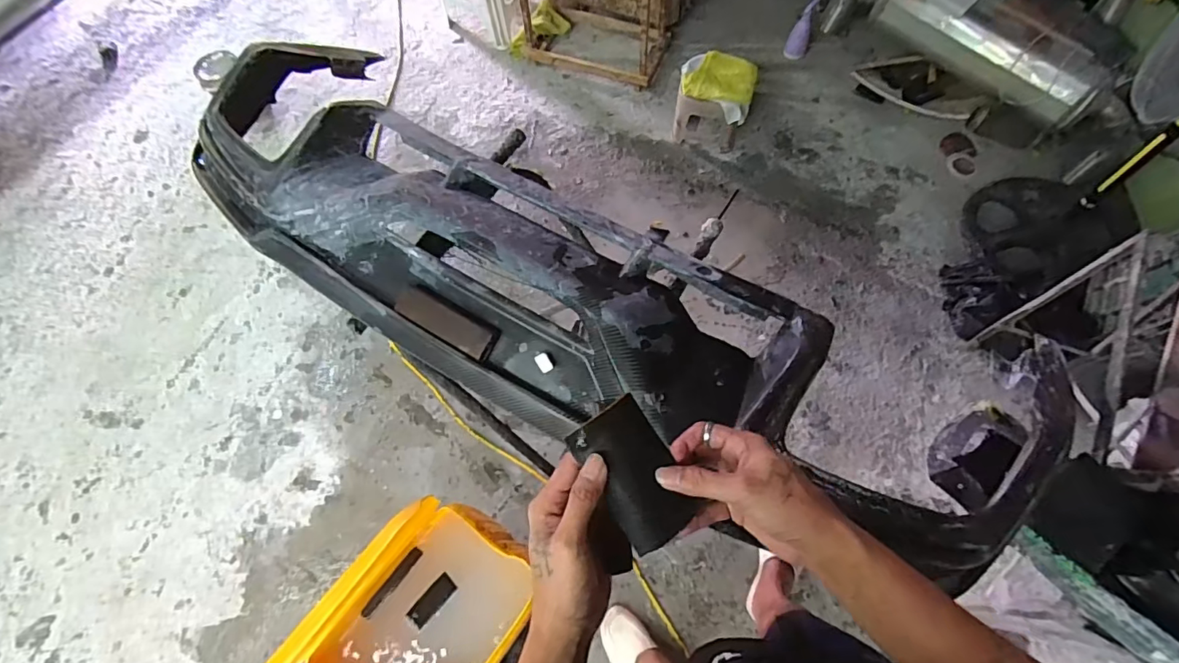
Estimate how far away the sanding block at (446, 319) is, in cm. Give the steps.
Endpoints: (399, 294), (492, 348)
Actual size: about 14.8 cm
Size in pixels = sqrt((492 - 399)^2 + (348 - 294)^2) = 108 px
Focal length: about 520 px
Depth = focal length * actual size / size in pixels = 520 * 14.8 / 108 = 71.3 cm
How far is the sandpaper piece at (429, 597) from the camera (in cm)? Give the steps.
Endpoints: (452, 579), (412, 623)
Actual size: about 10.5 cm
Size in pixels = sqrt((452 - 412)^2 + (623 - 579)^2) = 59 px
Depth = focal length * actual size / size in pixels = 520 * 10.5 / 59 = 92.5 cm
